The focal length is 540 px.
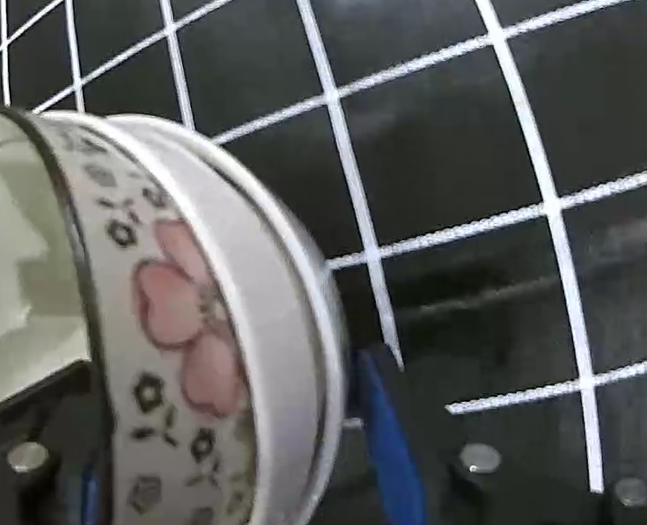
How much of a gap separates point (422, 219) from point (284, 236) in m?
0.05

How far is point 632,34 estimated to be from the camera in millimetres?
110

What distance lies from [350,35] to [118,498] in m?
0.13

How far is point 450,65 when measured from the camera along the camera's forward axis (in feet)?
0.43

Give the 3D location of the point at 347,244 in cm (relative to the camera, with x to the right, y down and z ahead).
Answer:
(0.6, -0.5, 14.6)

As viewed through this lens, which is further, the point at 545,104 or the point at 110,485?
the point at 545,104

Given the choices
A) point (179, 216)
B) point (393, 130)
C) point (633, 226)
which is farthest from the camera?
point (393, 130)

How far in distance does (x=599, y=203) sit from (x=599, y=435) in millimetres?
58

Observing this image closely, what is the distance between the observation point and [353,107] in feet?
0.47

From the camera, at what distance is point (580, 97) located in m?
0.12

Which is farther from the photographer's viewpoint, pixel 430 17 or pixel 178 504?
pixel 430 17

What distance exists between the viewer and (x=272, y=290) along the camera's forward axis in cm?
9.6

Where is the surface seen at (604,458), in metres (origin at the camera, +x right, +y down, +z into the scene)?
(0.073, 0.051, 0.119)

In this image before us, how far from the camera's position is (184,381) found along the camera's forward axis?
0.252 ft

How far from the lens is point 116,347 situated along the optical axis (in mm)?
68

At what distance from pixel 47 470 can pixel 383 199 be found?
103 millimetres

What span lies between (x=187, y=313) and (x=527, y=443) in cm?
9.6

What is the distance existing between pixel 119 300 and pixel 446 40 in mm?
106

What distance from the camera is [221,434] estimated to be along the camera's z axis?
0.269 feet

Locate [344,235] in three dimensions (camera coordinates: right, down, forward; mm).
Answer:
(6, -7, 146)

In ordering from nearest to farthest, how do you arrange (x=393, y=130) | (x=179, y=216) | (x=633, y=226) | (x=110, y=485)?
1. (x=110, y=485)
2. (x=179, y=216)
3. (x=633, y=226)
4. (x=393, y=130)

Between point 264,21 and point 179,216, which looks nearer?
point 179,216

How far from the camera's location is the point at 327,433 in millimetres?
105
